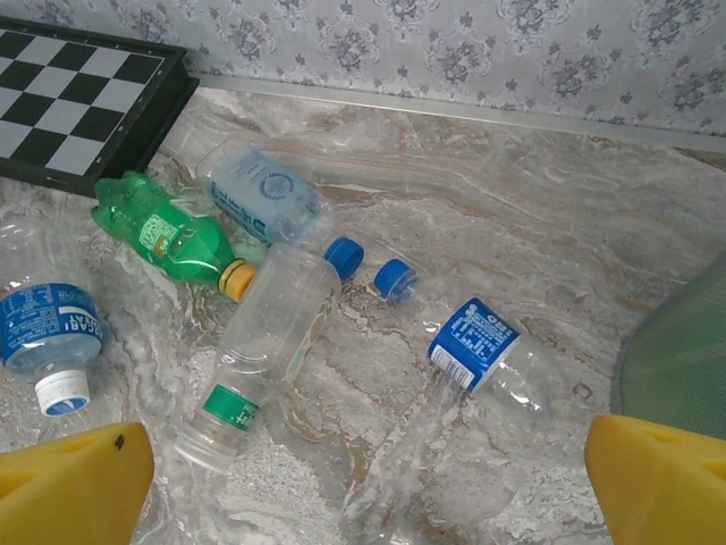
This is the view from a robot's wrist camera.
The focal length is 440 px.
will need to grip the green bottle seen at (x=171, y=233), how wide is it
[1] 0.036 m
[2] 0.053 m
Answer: [2]
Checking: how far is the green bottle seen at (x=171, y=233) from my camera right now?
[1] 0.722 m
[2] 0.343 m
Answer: [2]
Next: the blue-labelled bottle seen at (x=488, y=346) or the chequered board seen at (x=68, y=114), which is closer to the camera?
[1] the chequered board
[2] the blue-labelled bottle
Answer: [2]
